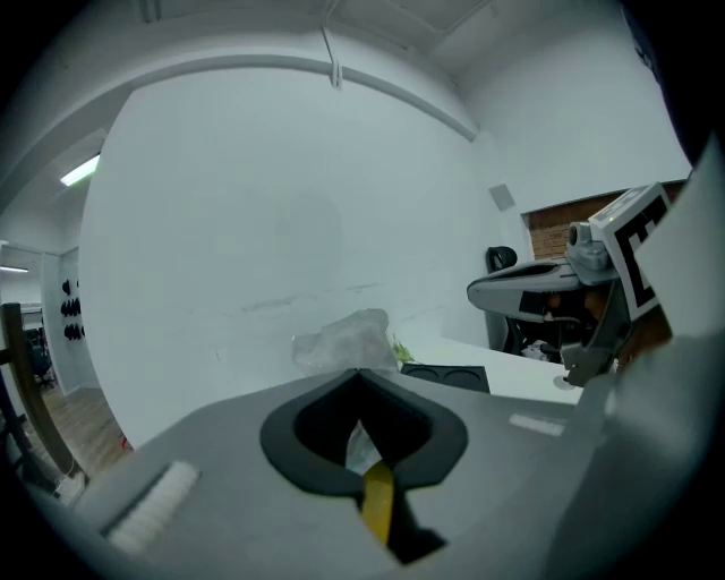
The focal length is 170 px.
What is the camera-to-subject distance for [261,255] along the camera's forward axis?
16.88 inches

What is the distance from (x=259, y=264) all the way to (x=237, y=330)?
189mm

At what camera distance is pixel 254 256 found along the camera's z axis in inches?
16.56

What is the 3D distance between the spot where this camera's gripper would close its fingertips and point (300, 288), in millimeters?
413

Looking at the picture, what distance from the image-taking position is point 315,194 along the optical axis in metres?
0.496

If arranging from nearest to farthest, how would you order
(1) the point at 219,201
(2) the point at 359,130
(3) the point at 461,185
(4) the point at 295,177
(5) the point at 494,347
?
(1) the point at 219,201
(4) the point at 295,177
(2) the point at 359,130
(3) the point at 461,185
(5) the point at 494,347

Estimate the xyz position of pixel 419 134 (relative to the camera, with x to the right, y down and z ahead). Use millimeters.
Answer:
(334, -858, 736)

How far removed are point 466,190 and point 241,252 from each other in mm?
1212

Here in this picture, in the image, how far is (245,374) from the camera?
0.399 metres

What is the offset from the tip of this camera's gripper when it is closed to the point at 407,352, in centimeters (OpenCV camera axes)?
(13.5, 14.4, 37.7)

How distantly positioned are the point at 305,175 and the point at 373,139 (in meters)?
0.376

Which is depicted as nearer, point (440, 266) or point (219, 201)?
point (219, 201)

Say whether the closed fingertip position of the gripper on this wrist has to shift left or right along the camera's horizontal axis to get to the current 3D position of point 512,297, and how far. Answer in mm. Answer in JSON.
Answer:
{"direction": "right", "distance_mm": 115}

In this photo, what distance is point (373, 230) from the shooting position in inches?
23.12

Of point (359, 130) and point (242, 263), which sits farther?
point (359, 130)

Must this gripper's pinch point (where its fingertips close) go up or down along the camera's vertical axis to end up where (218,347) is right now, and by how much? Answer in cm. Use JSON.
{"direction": "down", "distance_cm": 10.7}

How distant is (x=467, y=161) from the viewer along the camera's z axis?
94.8cm

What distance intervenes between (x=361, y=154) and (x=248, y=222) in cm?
49.3

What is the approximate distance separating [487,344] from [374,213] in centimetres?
108.5

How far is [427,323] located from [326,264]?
0.486 metres

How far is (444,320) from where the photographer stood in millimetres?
743

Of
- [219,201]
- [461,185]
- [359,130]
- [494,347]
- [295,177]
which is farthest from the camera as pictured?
[494,347]

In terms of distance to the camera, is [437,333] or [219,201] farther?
[437,333]

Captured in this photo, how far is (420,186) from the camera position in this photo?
0.705 m

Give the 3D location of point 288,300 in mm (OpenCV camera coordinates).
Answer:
(-203, 37, 463)

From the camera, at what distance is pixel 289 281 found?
1.521 ft

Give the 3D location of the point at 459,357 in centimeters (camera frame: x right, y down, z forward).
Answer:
(35.4, 24.9, 53.5)
